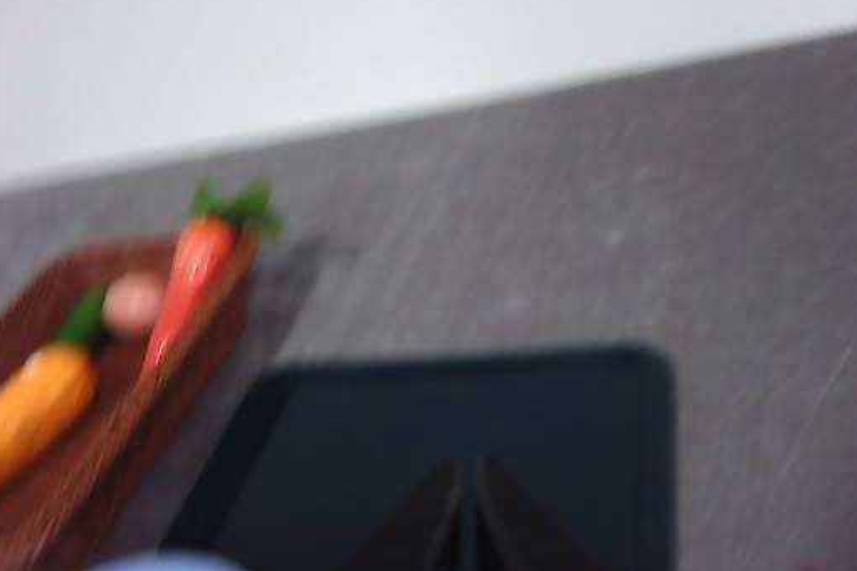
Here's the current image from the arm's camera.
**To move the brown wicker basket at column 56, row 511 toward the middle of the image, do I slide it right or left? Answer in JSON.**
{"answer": "right"}

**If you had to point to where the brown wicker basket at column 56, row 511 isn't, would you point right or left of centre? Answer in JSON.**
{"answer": "right"}

